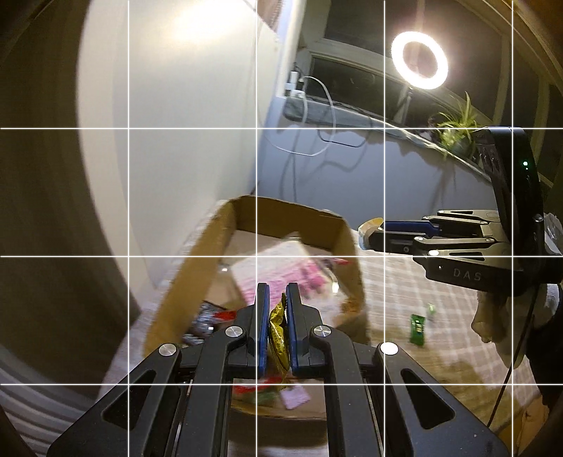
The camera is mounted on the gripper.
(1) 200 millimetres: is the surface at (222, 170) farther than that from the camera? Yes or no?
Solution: yes
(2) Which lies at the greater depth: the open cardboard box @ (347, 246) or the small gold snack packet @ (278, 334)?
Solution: open cardboard box
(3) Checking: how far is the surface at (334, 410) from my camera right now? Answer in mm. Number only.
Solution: 43
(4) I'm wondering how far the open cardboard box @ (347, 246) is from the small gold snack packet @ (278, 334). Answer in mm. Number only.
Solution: 194
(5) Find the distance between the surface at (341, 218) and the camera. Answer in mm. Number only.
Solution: 301
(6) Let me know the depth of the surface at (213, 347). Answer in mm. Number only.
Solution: 68
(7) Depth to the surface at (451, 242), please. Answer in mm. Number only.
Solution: 117
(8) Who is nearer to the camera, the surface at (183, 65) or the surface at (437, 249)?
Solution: surface at (437, 249)
